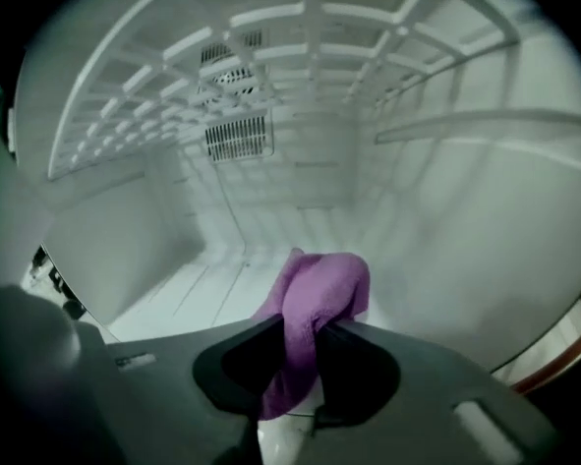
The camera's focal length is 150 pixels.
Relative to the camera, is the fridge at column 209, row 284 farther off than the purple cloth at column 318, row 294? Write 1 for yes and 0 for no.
1
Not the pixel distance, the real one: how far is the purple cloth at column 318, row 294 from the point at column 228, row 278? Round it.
Just about 0.17 m.
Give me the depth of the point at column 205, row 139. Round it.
I'd say 0.18 m.
